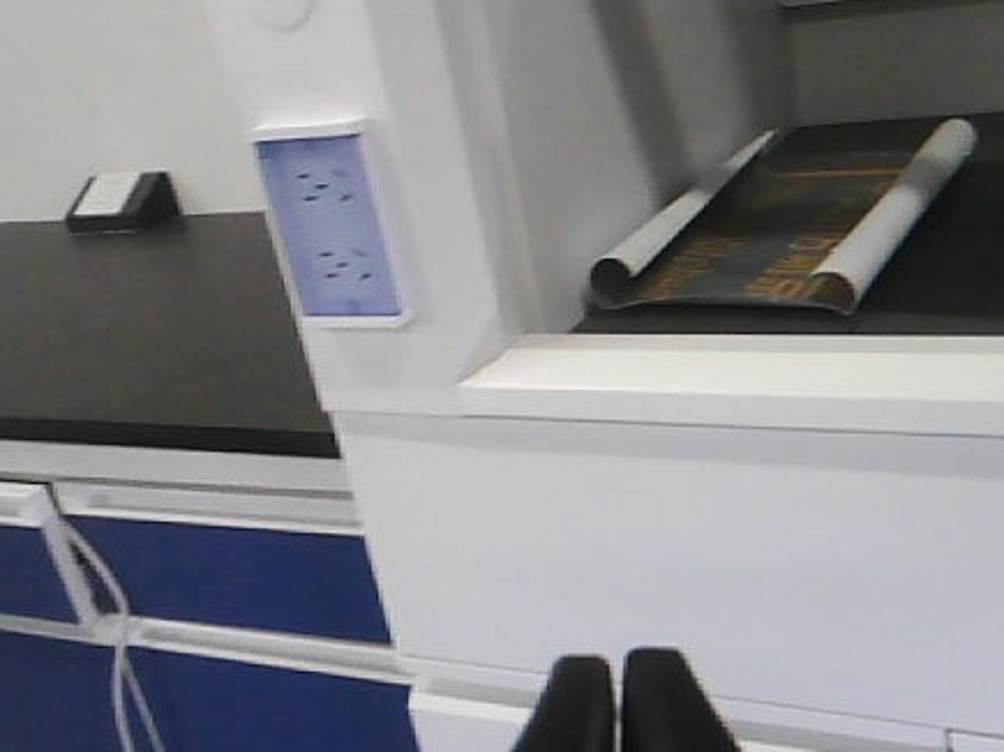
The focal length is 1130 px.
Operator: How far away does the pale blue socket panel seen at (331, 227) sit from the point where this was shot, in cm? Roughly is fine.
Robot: 58 cm
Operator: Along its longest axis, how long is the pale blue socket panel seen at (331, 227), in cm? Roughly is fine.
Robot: 9 cm
